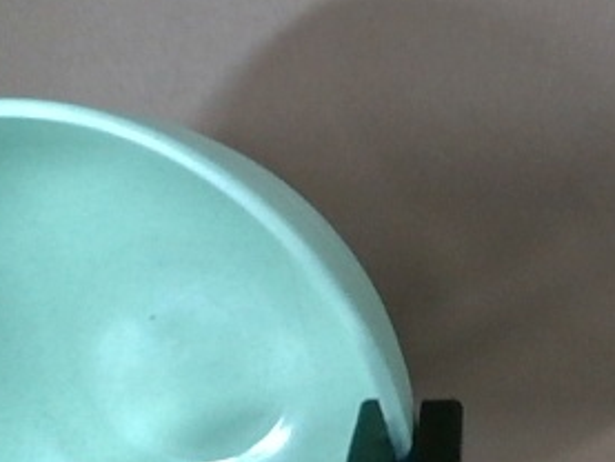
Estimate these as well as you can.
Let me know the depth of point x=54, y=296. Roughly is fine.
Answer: 209 mm
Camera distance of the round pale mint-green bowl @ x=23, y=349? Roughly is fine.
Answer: 212 mm
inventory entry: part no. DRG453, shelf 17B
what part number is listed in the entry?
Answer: DRG453
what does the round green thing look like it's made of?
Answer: it looks like smooth, glossy plastic or glazed ceramic.
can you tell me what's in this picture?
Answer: a close-up of part of a shiny mint-green bowl on a plain brownish-grey surface, with a shadow beside it and two dark gripper fingertips at the bottom edge.
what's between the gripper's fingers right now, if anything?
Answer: the rim of a pale green bowl looks to be between the two dark fingers.
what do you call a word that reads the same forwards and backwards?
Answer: it's called a palindrome.
